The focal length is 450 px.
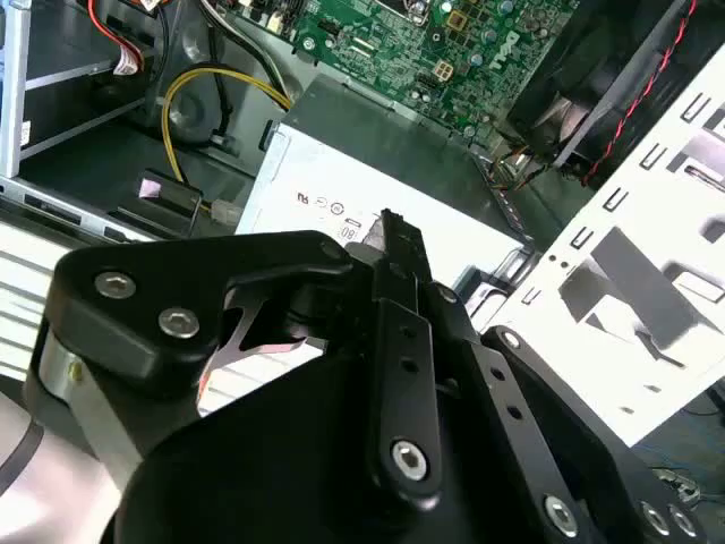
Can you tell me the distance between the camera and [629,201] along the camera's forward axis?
195 millimetres

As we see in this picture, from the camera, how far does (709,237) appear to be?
37.8cm

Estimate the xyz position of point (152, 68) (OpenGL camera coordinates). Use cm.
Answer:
(-15.0, 14.4, -31.8)

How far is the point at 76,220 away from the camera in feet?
0.716

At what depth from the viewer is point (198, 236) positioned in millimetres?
254

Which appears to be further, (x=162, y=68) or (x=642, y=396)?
(x=642, y=396)

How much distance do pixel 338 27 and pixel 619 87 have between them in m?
0.192

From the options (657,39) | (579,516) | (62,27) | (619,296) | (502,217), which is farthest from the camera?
(619,296)

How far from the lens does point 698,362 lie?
277mm

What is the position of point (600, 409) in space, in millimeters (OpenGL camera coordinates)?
(274, -161, -509)

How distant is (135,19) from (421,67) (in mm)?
203

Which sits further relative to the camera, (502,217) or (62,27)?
(62,27)

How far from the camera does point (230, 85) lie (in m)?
0.335

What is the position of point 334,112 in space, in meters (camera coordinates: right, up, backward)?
(-0.015, 0.090, -0.257)

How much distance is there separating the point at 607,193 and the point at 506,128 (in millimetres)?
127

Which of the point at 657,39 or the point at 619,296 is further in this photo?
the point at 619,296

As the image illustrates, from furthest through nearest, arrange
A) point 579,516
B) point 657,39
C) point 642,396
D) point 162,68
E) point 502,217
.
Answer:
1. point 642,396
2. point 162,68
3. point 502,217
4. point 657,39
5. point 579,516

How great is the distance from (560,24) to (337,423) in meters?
0.321

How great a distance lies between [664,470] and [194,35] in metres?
2.238

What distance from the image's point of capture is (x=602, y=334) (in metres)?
0.451

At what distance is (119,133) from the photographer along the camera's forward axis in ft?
1.039

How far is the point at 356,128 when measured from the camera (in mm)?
252
